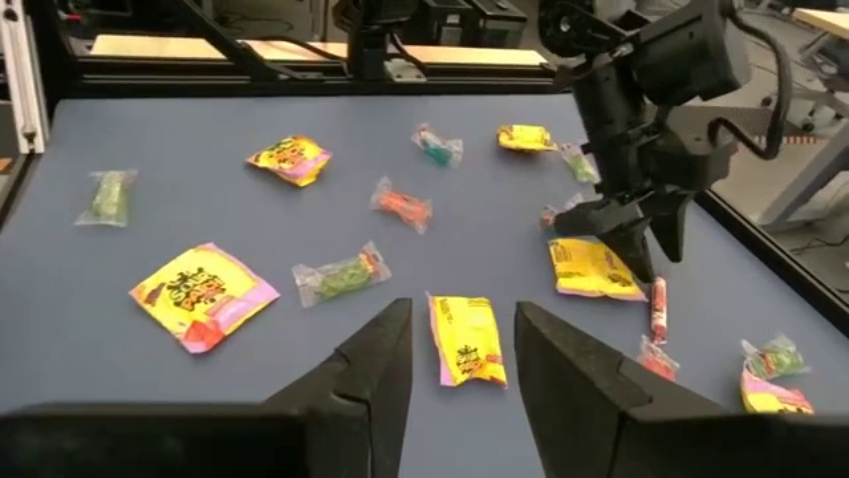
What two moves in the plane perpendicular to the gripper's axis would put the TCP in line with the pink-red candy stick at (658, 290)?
right: 20.8 centimeters, down: 13.1 centimeters
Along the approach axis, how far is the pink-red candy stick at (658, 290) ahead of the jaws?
27.0 centimeters
